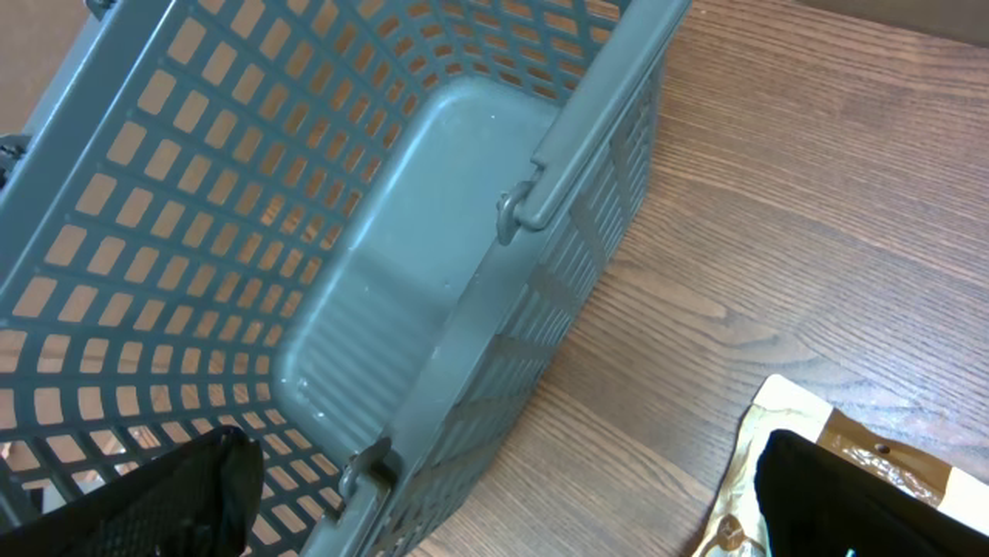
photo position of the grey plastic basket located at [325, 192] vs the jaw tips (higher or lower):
higher
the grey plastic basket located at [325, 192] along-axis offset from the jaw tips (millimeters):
356
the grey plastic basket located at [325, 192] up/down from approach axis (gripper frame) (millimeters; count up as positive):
-53
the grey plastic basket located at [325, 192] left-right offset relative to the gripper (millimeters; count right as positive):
-150
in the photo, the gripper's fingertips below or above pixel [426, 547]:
above
